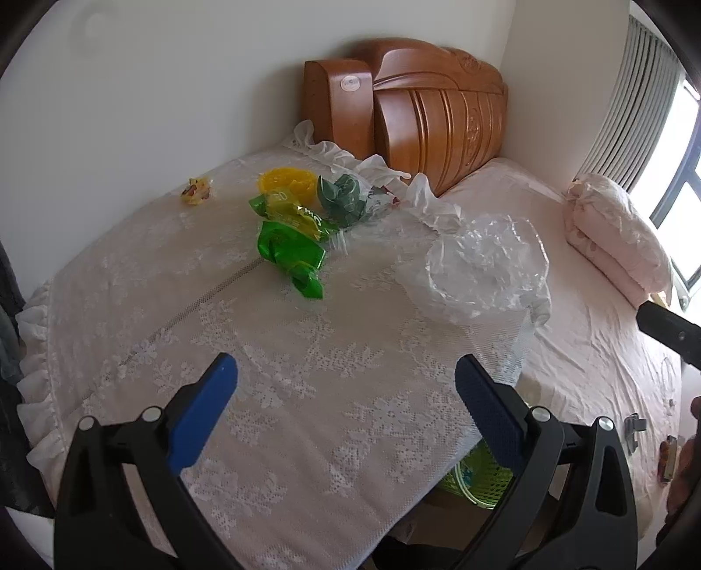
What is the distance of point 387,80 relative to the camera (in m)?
0.507

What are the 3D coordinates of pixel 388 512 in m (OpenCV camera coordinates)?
(0.036, 0.191, 0.165)

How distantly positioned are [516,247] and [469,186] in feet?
3.002

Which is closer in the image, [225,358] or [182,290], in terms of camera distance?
[225,358]

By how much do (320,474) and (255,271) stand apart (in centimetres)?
23.0

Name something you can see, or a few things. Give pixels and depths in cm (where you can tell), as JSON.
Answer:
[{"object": "yellow round container", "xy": [287, 182], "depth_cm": 35.1}, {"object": "lace-covered table", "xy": [307, 395]}]

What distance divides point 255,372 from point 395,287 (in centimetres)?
17.9

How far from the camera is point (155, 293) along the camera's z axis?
274mm

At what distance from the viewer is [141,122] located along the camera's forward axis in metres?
0.293

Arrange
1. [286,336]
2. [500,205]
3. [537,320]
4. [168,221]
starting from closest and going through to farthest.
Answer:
[286,336] < [537,320] < [168,221] < [500,205]

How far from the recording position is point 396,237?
0.362 meters

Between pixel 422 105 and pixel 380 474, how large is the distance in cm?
82.1

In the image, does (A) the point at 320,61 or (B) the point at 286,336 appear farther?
(A) the point at 320,61

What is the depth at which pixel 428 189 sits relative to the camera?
1.398 ft

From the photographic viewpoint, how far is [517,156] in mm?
1365

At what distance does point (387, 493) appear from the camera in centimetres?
17.7

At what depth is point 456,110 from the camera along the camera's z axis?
753 millimetres

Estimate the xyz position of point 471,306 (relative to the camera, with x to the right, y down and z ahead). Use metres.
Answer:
(0.142, 0.023, 0.282)
